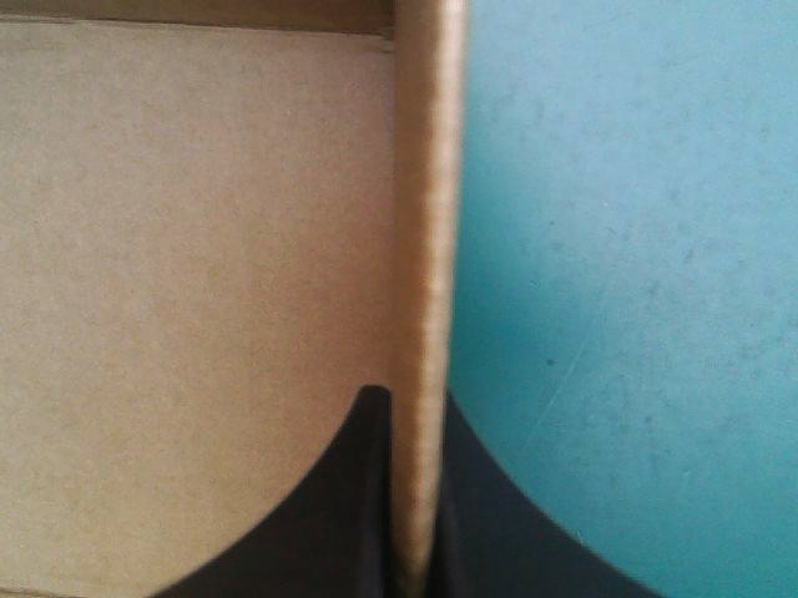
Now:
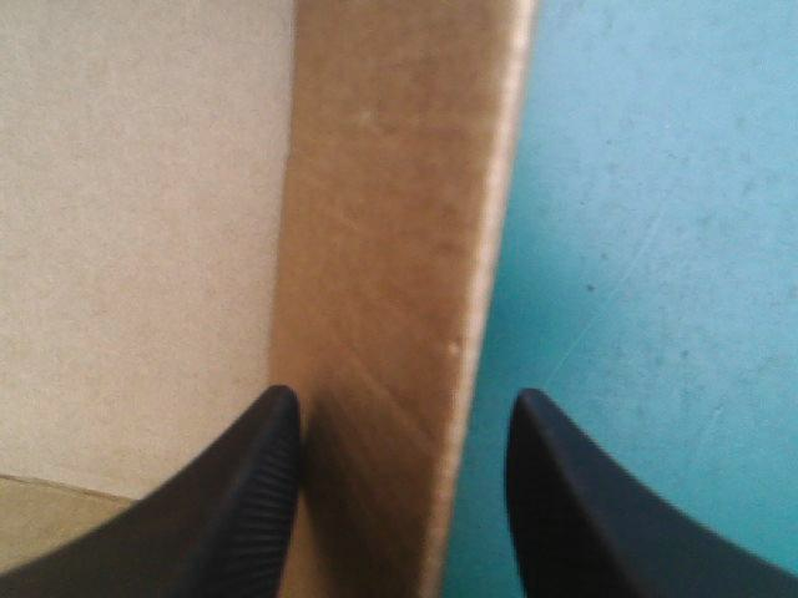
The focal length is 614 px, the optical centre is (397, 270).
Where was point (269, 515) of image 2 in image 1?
on the gripper
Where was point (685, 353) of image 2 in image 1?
[648, 418]
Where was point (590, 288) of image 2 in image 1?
[550, 362]
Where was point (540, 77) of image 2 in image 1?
[481, 167]
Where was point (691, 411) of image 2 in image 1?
[661, 475]
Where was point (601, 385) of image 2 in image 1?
[572, 456]
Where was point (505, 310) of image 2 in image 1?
[471, 389]
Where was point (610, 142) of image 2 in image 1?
[553, 223]
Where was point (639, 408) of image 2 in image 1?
[610, 475]
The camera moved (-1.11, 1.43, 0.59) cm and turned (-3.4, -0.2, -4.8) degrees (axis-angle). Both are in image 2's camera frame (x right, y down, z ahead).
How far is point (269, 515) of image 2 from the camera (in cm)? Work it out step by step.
Match in image 1: it moves with the camera, so can't triangulate
Depth by eye ≈ 9.8 cm
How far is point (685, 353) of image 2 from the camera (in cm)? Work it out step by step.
Match in image 1: (648, 418)
Lens distortion: small
With the camera's turn undone = (648, 418) rotated by (3.4, 0.2, 4.8) degrees = (636, 400)
Parallax in x = 636 − 685 = -49 px
Pixels from centre = 636 − 397 = 239 px
Depth = (focal length × move right − pixels from centre × move ahead) / parallax = (614 × (-1.11) − 239 × 0.59) / (-49) = (-681.54 − 141.01) / (-49) = -822.55 / (-49) = 16.8 cm
